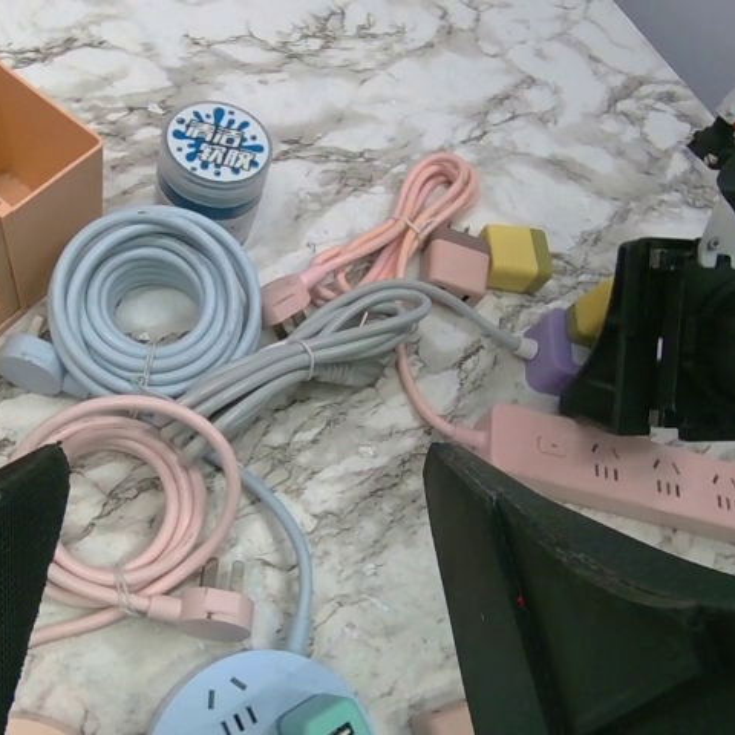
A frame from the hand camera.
Is the plug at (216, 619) found to the left or right of the pink power strip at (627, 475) in this wrist-cam image? left
Should the plug go down or up in the frame in order to reach the pink power strip? up
